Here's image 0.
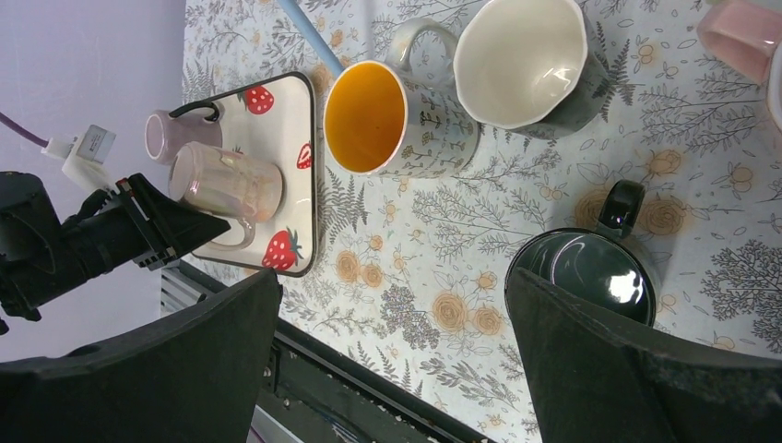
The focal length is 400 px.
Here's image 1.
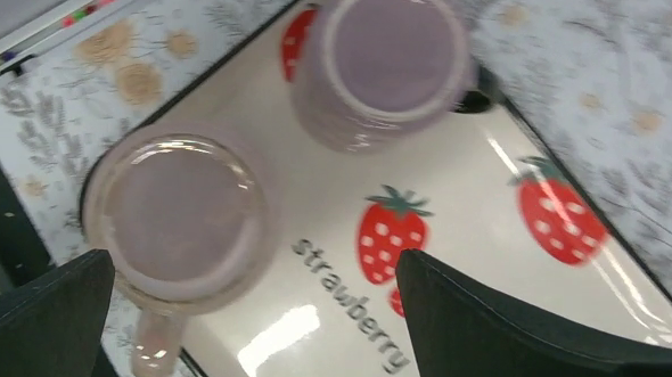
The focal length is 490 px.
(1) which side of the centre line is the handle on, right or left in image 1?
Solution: Left
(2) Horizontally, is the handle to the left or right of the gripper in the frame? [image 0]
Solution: Right
